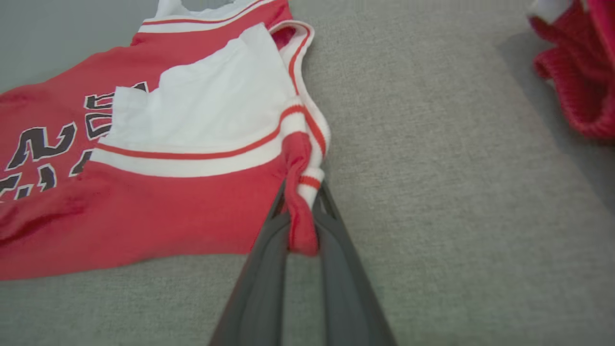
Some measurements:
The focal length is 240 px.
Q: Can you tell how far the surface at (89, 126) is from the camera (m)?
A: About 0.186m from the camera.
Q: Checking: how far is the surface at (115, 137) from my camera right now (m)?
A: Close to 0.161m.
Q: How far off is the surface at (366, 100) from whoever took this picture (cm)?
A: It's 14.3cm away.
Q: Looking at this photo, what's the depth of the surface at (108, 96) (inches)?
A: It's 7.8in away.
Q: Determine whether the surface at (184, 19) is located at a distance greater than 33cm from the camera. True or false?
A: false
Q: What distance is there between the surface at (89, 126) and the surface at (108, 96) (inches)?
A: The distance is about 1.2in.
